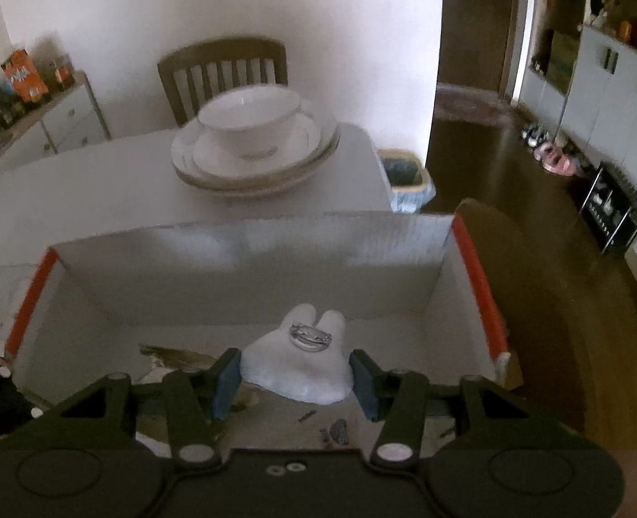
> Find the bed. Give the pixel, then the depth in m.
No bed visible.
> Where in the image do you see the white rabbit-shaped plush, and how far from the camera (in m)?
(299, 367), 0.118 m
